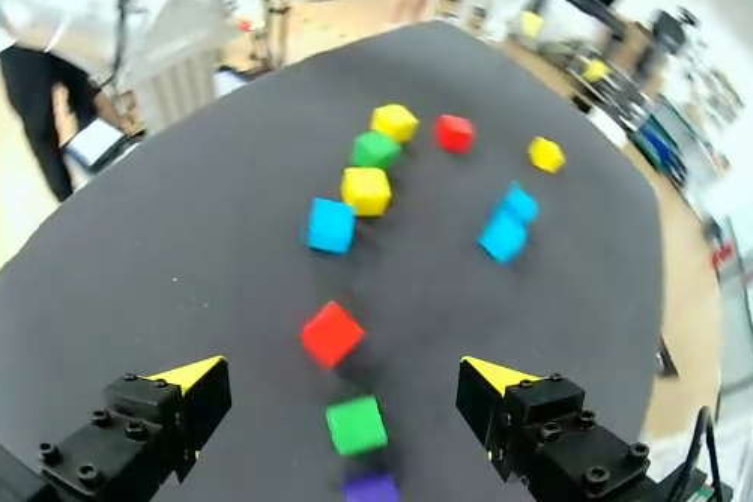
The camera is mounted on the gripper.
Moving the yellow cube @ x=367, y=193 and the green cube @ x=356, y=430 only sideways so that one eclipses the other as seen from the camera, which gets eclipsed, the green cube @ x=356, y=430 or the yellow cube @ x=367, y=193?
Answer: the yellow cube
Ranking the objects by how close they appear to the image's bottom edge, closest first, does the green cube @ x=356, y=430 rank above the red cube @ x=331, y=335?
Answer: yes
